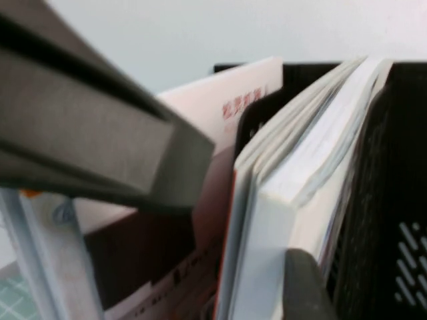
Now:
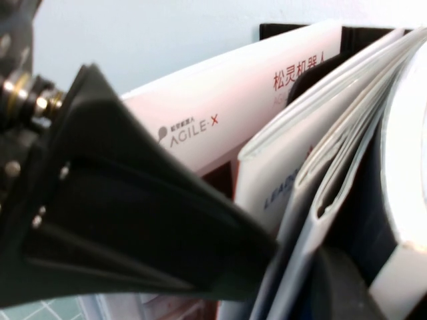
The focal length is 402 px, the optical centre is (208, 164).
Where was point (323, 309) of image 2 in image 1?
on the gripper
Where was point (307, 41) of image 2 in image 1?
[251, 76]
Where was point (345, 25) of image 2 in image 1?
[285, 63]
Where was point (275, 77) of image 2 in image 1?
[224, 108]
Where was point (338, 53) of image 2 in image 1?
[281, 86]
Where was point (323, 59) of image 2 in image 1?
[267, 92]
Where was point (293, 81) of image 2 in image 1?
[240, 112]
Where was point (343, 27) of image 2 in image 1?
[283, 65]
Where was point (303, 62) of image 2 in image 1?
[249, 94]
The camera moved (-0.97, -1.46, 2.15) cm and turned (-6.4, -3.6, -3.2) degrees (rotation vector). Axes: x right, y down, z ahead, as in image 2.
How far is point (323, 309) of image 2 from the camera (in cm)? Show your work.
In image 1: it moves with the camera, so can't triangulate
Depth by eye: about 8.5 cm
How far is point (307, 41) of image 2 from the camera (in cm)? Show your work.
In image 1: (251, 76)
Lens distortion: small
Corrected for the turn = (251, 76) rotated by (6.4, 3.6, 3.2) degrees = (285, 30)
Disparity in x = 285 - 307 = -22 px
Pixels from centre = 285 - 208 = 77 px
Depth = (focal length * move right - pixels from centre * move ahead) / disparity = (402 * (-0.97) - 77 * 2.15) / (-22) = (-389.94 - 165.55) / (-22) = -555.49 / (-22) = 25.2 cm
